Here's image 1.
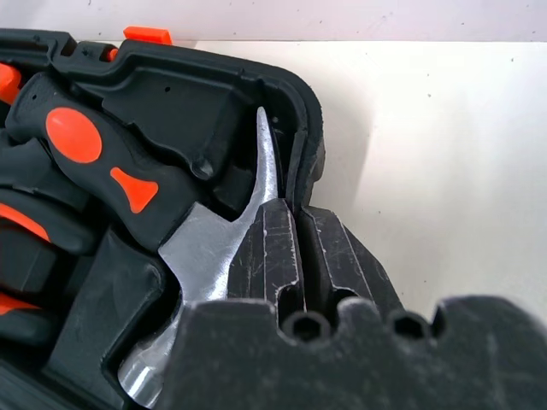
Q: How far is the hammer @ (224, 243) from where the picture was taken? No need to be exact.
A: Somewhere near 11 centimetres.
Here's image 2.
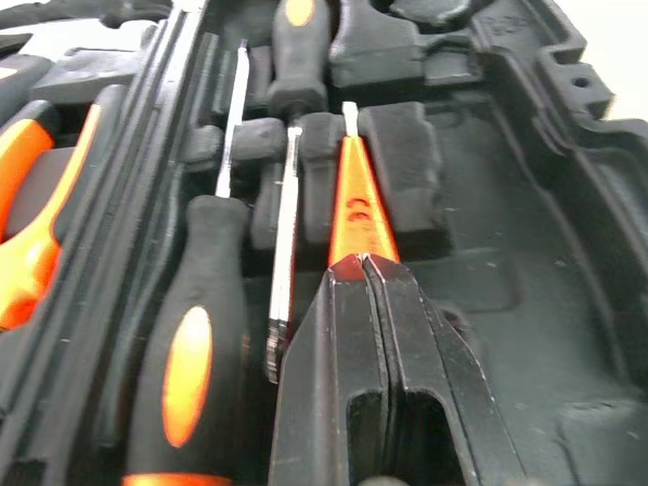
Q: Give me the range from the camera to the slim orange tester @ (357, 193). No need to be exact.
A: It's about 11 centimetres away.
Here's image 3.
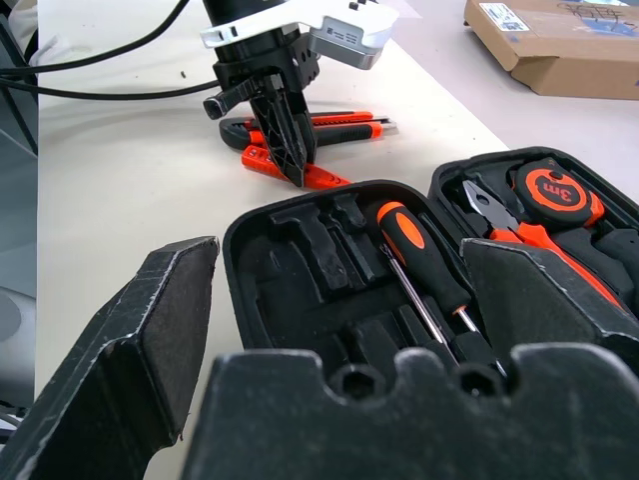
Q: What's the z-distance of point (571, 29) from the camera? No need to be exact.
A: Its depth is about 43 centimetres.
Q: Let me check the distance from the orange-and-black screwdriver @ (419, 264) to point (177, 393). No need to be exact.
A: My estimate is 18 centimetres.
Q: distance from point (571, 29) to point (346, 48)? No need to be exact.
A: It's about 36 centimetres.
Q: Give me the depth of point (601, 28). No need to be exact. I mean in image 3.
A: Maybe 44 centimetres.
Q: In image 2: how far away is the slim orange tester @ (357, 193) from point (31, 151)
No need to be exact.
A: Around 12 centimetres.
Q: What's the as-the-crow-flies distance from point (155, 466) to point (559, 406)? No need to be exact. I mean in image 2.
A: Estimated: 8 centimetres.
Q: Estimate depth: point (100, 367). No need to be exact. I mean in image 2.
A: 9 centimetres from the camera.
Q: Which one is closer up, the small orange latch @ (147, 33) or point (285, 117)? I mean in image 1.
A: Point (285, 117) is in front.
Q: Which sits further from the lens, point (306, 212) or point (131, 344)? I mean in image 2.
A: Point (306, 212), it's more distant.
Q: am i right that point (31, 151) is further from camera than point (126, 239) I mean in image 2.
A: Yes.
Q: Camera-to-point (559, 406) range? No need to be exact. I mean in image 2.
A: Its depth is about 9 centimetres.
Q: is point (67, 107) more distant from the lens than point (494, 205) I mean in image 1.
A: Yes.
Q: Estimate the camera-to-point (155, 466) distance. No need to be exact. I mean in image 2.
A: Estimated at 8 centimetres.
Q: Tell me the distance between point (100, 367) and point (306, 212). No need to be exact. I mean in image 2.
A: approx 6 centimetres
